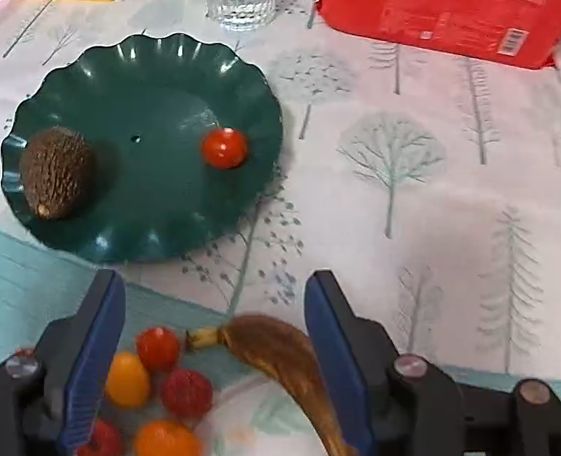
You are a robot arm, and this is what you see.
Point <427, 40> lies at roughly 430 mm from the camera.
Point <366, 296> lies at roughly 313 mm from the camera.
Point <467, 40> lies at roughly 416 mm from the camera.
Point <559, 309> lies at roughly 309 mm from the camera.
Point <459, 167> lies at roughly 369 mm from the camera.
